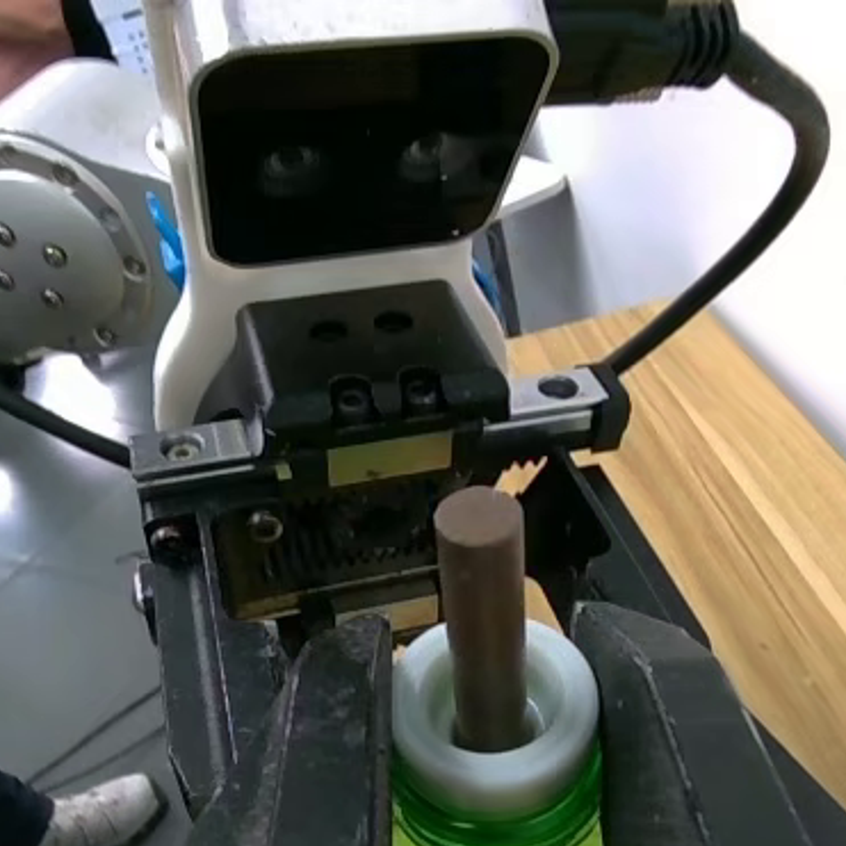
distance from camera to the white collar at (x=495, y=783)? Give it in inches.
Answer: 3.2 in.
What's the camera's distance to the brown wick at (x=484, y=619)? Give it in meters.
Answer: Roughly 0.077 m from the viewpoint.
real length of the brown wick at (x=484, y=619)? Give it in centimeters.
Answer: My estimate is 2.5 cm.
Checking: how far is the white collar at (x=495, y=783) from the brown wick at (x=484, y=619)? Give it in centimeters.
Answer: It's about 1.6 cm.
